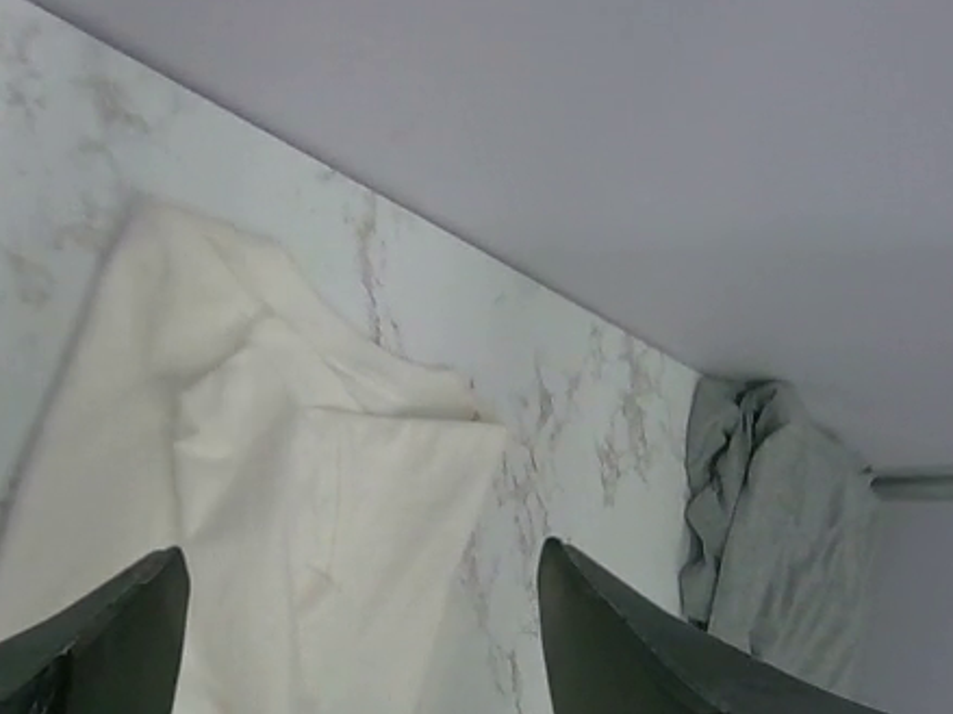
Do you know how far the fingertips are from the white cloth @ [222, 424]?
A) 56.5 cm B) 183.4 cm C) 101.8 cm D) 31.4 cm
Answer:
D
